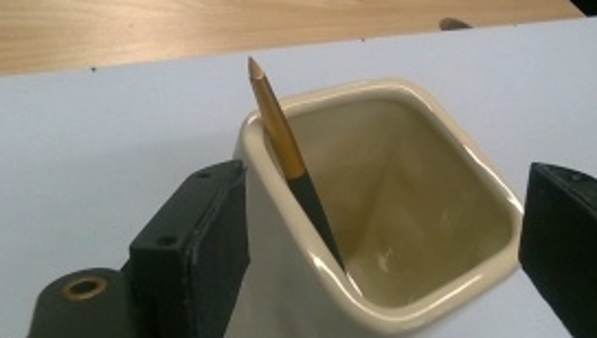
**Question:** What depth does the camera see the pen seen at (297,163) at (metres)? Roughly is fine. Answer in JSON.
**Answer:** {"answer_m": 0.15}

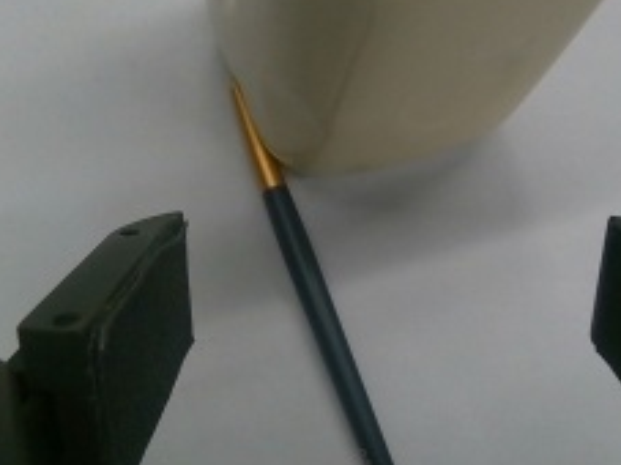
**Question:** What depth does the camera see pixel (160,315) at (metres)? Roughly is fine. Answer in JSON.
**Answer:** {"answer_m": 0.09}

